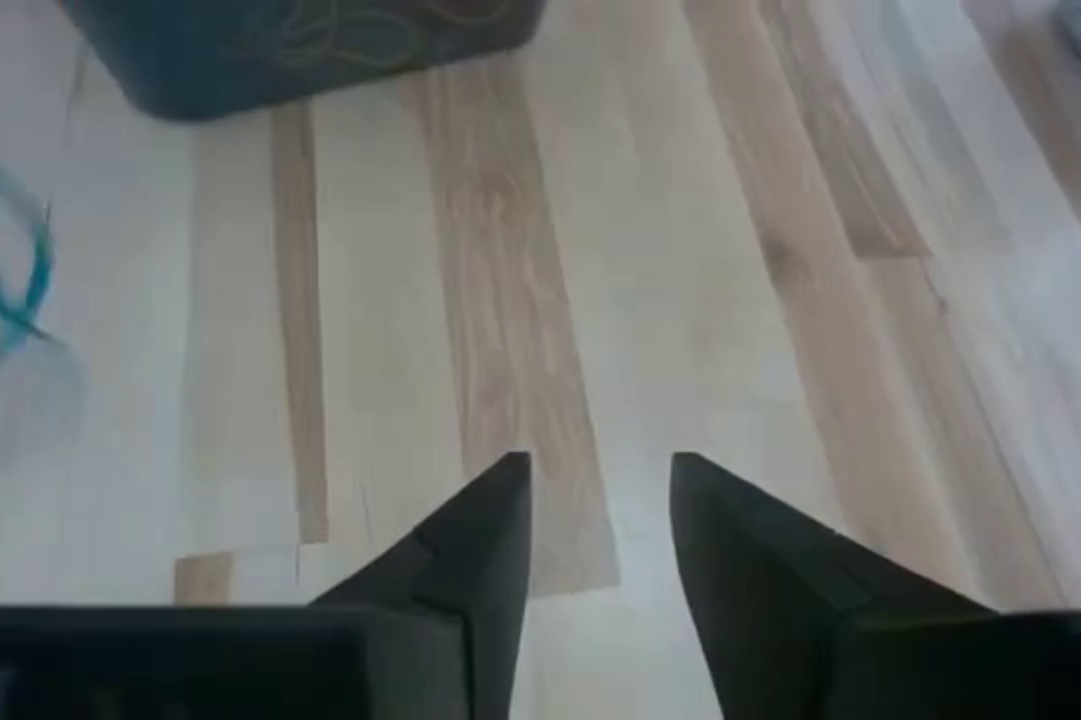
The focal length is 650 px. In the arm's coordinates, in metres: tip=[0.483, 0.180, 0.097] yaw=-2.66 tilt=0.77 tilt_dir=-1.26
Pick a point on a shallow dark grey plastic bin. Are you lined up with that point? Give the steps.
Shallow dark grey plastic bin: pixel (207, 59)
Spot straight below the gripper: (517, 551)
Error right in the picture ≈ -0.114 m
Error up in the picture ≈ 0.155 m
Picture right, in the arm's axes = (cos(yaw), sin(yaw)) = (cos(-2.66), sin(-2.66)) = (-0.886, -0.463)
Picture up, in the arm's axes = (-sin(yaw), cos(yaw)) = (0.463, -0.886)
Move = error right × picture right + error up × picture up = -0.114 × (-0.886, -0.463) + 0.155 × (0.463, -0.886) = (0.173, -0.085) m
Goal = tip + move = (0.483, 0.180) + (0.173, -0.085) = (0.656, 0.095) m
Length of the move = √(0.173² + (-0.085)²) = 0.193 m
Lined up (within 0.02 m)? 0.193 ≥ 0.02, so no
